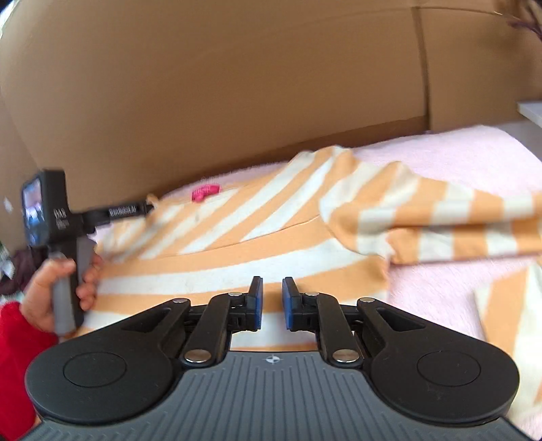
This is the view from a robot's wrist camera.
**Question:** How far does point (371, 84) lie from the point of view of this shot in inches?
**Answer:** Around 10.1 inches.

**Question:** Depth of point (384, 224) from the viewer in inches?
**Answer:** Around 5.8 inches.

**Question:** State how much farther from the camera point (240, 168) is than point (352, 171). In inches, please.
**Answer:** Around 5.5 inches.

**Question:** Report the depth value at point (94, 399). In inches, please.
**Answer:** Around 1.3 inches.

